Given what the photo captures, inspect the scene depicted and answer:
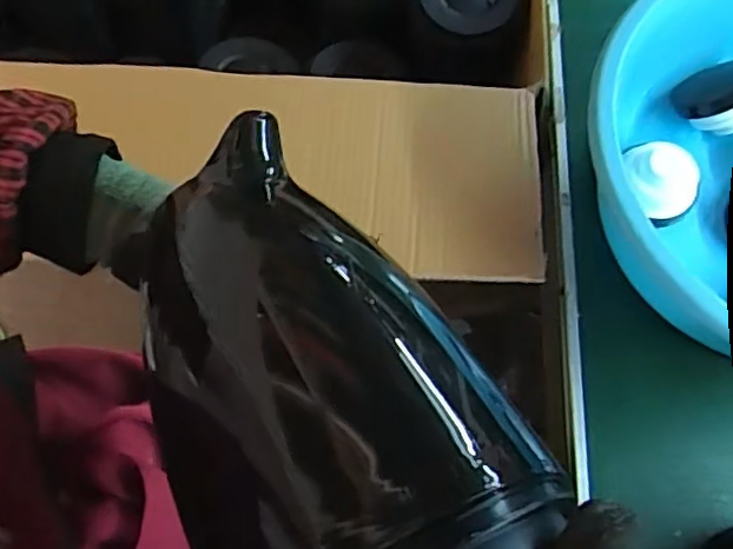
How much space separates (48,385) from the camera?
0.47 meters

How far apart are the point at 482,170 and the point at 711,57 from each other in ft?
0.80

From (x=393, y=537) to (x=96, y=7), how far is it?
34.63 inches

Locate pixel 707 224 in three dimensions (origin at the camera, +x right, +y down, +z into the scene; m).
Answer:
(0.305, -0.045, 0.619)

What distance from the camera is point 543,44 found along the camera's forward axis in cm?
71.4

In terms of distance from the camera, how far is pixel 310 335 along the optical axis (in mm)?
277

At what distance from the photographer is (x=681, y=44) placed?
62.1 centimetres

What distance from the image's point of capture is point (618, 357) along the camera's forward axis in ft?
2.08

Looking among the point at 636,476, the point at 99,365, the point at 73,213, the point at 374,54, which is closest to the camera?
the point at 73,213

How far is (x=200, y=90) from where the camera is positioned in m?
0.67

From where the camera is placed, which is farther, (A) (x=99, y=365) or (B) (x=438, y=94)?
(B) (x=438, y=94)

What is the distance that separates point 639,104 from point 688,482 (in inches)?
13.24

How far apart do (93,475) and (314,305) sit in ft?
0.72

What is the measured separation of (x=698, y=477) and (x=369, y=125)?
1.368 feet

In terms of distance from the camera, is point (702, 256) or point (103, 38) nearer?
point (702, 256)

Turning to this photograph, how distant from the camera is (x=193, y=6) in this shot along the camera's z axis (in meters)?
0.88

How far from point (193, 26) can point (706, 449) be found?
2.489ft

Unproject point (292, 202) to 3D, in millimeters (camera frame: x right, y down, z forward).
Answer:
(-32, -32, 303)

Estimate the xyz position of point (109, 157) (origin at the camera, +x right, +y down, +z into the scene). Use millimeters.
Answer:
(-131, -60, 353)

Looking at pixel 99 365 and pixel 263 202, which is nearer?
pixel 263 202

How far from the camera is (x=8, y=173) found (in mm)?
320

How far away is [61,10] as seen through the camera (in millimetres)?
880

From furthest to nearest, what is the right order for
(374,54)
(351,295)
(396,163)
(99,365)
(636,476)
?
(374,54), (396,163), (636,476), (99,365), (351,295)
